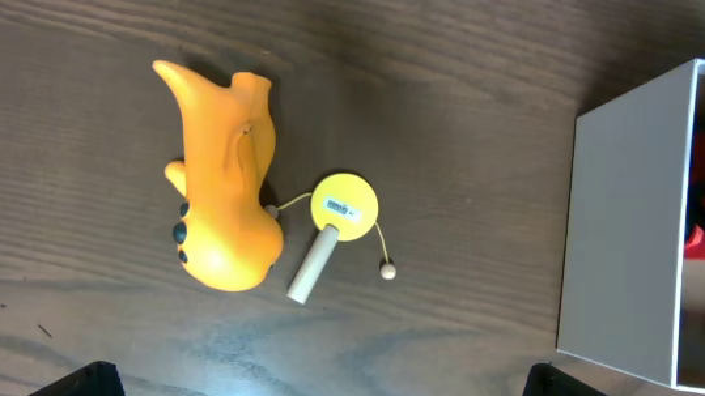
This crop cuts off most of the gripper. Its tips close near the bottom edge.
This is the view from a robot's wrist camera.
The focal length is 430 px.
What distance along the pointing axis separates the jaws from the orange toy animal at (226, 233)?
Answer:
15.6 centimeters
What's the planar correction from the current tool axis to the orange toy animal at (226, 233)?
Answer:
Left: 5.2 centimeters, then down: 3.7 centimeters
